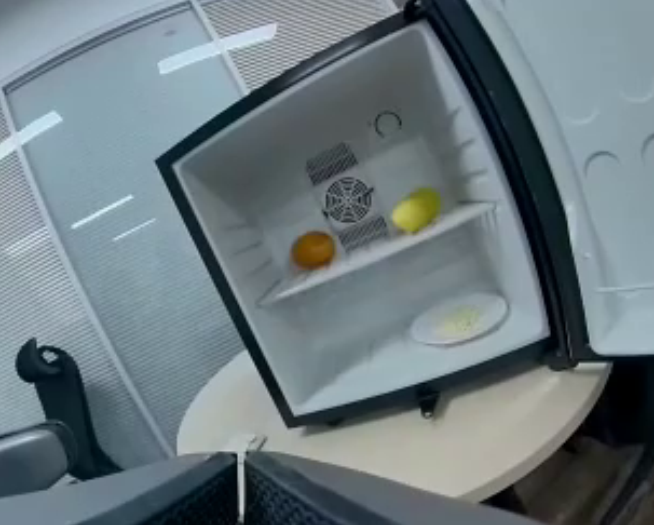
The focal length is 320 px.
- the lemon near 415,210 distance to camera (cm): 48.5
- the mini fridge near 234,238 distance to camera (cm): 51.7
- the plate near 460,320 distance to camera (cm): 53.2
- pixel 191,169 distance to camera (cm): 45.1
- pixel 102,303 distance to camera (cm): 127.4
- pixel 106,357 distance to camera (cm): 125.9
